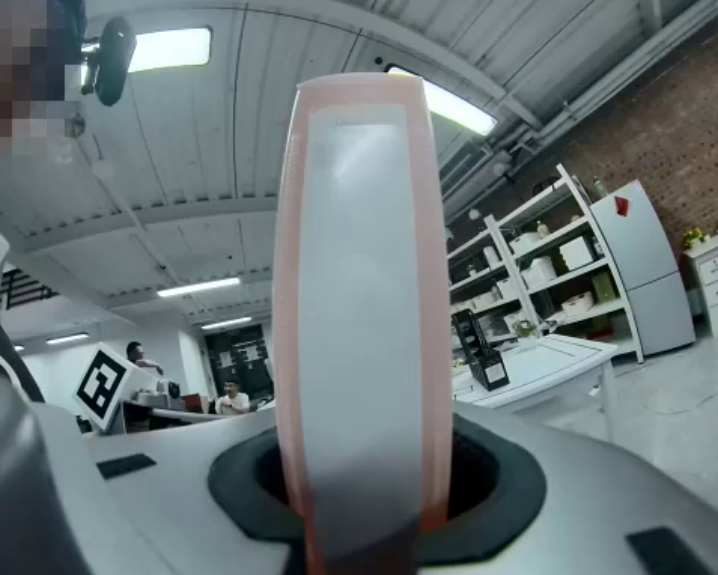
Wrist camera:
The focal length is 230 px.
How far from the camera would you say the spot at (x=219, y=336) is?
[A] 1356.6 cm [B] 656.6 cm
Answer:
B
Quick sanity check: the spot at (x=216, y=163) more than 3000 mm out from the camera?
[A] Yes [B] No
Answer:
B
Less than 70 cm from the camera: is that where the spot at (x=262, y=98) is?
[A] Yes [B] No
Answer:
B
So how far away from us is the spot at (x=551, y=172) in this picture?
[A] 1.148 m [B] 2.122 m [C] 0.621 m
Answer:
B
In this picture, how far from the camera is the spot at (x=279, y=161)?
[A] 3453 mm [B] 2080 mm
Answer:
B
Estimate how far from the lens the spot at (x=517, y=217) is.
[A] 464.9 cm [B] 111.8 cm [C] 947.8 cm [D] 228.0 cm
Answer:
D
